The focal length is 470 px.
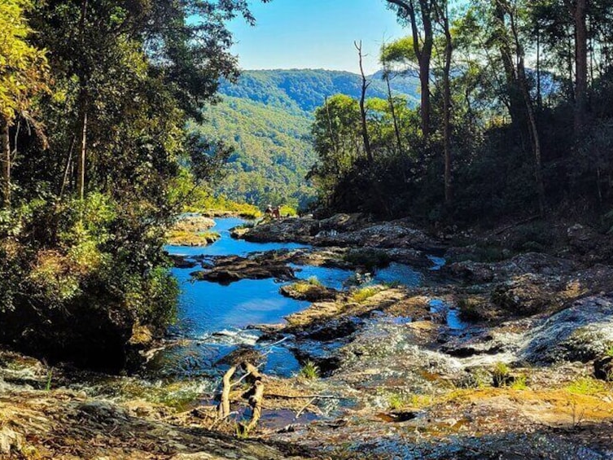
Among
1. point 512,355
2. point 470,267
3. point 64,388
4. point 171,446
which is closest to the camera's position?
point 171,446

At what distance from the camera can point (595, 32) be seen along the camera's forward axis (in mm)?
26951

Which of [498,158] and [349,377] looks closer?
[349,377]

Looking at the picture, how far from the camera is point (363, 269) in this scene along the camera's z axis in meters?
20.3

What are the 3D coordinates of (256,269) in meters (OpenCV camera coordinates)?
(-2.19, 1.72, 20.05)

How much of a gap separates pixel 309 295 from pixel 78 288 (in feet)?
28.1

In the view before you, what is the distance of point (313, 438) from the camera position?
5.37 meters

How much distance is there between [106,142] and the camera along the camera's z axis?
11.5m

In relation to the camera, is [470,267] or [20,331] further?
[470,267]

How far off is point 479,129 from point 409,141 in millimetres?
5402

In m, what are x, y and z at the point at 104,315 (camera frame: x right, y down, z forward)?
(-4.14, 1.75, 9.43)

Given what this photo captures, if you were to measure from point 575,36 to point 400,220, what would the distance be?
46.7ft

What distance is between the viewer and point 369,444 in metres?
4.89

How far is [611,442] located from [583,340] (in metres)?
5.00

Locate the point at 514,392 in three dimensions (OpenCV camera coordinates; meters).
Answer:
(2.84, 2.22, 6.44)

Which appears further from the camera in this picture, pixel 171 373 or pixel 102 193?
pixel 102 193

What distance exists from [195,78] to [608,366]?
63.5 ft

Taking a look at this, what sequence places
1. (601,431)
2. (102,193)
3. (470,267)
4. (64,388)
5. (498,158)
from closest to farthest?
(601,431), (64,388), (102,193), (470,267), (498,158)

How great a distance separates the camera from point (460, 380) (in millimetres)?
8336

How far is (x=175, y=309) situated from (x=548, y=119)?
82.3ft

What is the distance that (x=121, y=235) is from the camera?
36.2 feet

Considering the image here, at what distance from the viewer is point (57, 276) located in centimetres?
861

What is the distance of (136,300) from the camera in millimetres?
10100
